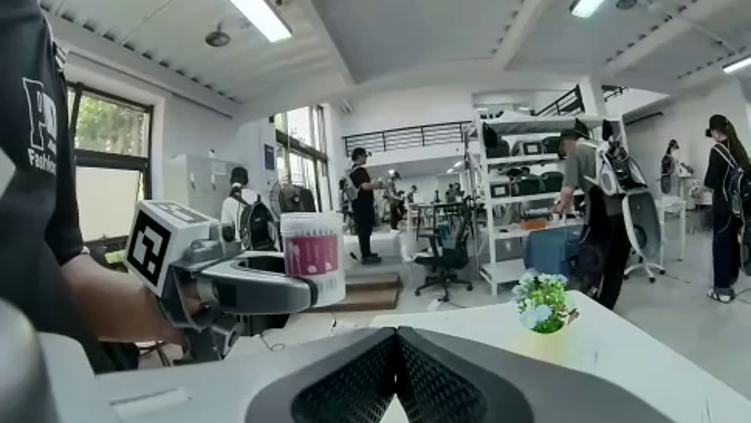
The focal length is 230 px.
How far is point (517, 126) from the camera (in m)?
2.399
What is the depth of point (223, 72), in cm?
206.4
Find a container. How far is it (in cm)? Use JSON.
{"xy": [312, 257], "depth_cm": 17.9}
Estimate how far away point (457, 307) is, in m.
2.197
